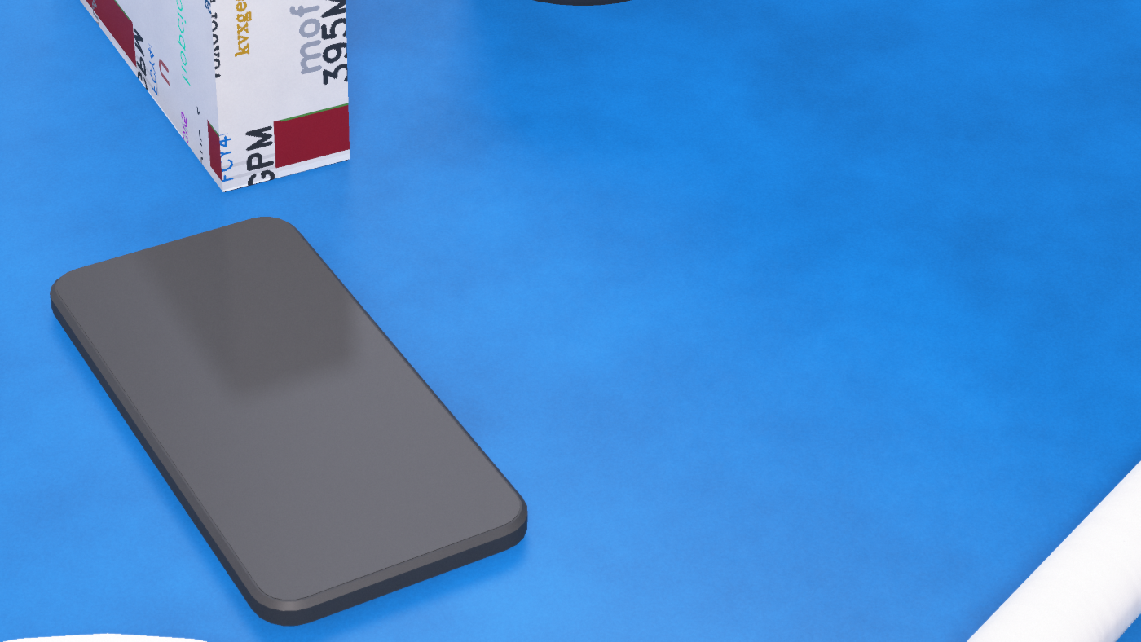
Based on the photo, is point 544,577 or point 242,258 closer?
point 544,577

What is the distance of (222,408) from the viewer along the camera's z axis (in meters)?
0.623

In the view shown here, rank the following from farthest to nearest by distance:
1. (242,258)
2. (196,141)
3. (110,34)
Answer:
(110,34) → (196,141) → (242,258)

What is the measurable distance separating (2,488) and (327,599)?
0.098 meters

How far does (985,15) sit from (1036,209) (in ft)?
0.385

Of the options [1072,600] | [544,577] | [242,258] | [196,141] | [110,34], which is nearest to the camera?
[1072,600]

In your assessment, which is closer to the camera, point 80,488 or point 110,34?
point 80,488

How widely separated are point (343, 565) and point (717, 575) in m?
0.092

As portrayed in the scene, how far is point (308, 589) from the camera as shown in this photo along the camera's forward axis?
0.570m

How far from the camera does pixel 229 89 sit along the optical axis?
696 mm

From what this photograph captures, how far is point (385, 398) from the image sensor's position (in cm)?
62.8

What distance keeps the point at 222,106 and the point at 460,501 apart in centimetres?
16.6

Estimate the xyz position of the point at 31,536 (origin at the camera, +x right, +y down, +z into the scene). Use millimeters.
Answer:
(-134, 54, 594)

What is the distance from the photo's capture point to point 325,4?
0.696 metres

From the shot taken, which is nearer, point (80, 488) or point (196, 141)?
point (80, 488)

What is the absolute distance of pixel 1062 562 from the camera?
0.563 metres

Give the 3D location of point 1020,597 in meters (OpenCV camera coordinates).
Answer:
(0.105, 0.064, 0.554)

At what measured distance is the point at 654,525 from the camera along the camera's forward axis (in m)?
0.605

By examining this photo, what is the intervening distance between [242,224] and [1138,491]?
0.874ft

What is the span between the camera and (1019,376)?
0.658 meters

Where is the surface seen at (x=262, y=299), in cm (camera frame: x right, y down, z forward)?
(-8.5, -0.6, 66.1)

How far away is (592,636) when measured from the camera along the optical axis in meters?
0.572

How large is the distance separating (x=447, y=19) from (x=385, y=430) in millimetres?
227
